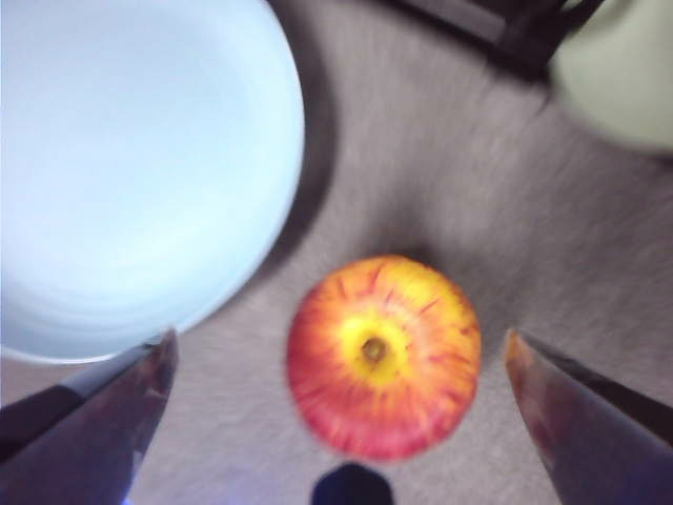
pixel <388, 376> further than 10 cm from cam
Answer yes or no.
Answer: yes
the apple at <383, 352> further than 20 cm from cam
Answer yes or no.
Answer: no
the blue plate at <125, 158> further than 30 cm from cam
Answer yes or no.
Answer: no
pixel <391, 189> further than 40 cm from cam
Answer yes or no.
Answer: no
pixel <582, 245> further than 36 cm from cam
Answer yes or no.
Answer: no
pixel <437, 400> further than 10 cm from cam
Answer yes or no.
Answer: yes
